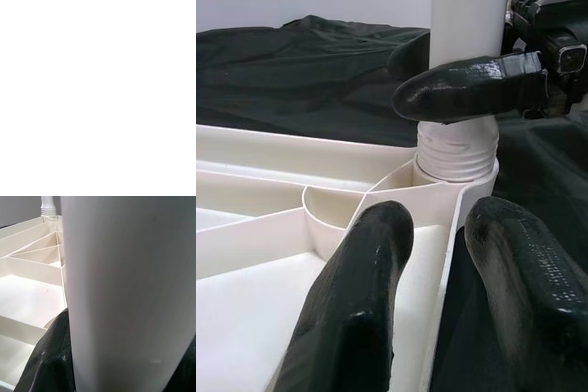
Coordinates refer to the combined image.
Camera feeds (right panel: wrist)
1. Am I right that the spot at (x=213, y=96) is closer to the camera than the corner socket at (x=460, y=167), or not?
No.
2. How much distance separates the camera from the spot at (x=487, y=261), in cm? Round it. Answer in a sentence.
Relative to the camera, the spot at (x=487, y=261) sits at a depth of 8 centimeters.
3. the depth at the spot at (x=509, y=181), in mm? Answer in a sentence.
The spot at (x=509, y=181) has a depth from the camera of 237 millimeters.
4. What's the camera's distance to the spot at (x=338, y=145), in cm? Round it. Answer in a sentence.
Seen from the camera, the spot at (x=338, y=145) lies at a depth of 22 centimeters.
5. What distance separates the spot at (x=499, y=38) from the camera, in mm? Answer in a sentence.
The distance from the camera to the spot at (x=499, y=38) is 149 millimeters.
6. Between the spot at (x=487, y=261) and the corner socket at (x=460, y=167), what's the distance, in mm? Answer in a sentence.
In the real scene, the spot at (x=487, y=261) and the corner socket at (x=460, y=167) are separated by 106 millimeters, point to point.
